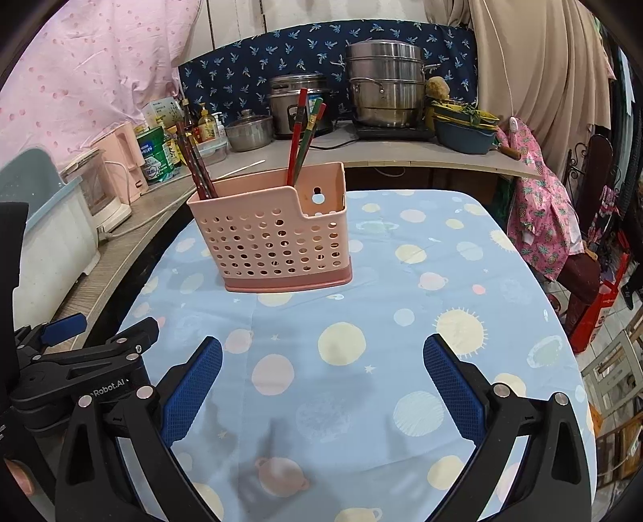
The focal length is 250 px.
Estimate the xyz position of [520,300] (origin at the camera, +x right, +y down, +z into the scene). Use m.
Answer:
(0.271, 0.043, 0.262)

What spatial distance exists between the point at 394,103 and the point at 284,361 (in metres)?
0.803

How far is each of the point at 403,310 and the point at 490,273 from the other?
0.513ft

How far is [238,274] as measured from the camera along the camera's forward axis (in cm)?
32.8

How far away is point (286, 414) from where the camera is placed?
212 millimetres

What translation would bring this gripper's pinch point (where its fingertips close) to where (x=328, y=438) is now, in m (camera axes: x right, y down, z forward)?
(0.004, 0.119, 0.062)

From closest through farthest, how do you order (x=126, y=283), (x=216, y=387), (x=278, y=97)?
(x=216, y=387), (x=126, y=283), (x=278, y=97)

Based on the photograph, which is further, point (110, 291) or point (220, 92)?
point (220, 92)

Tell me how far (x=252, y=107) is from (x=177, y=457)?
52.30 inches

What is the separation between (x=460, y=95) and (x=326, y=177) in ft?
3.327

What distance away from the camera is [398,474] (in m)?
0.155

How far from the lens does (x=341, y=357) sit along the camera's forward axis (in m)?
0.253

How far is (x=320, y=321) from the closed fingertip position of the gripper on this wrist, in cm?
16.5

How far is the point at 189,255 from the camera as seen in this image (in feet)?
1.410

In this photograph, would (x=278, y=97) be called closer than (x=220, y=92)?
Yes

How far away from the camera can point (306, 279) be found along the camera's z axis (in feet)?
1.070

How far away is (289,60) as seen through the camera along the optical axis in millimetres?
819

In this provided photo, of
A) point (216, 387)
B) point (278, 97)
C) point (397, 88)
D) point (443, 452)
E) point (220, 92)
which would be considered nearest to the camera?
point (443, 452)

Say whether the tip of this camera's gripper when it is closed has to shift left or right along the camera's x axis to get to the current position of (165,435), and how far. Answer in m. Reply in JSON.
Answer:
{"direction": "left", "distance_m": 0.051}

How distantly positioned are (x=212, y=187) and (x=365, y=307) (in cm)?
25.0

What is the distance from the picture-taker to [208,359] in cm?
9.5

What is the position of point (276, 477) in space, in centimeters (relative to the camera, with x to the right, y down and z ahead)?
(-4.2, 18.9, 16.4)

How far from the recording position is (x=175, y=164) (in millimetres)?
829

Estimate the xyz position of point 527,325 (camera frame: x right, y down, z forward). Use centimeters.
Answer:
(26.2, 7.2, 23.3)

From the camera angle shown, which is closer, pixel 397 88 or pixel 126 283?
pixel 126 283

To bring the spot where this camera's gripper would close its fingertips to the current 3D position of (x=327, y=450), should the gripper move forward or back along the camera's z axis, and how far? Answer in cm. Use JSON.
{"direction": "forward", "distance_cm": 5.3}

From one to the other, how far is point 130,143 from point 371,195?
0.677m
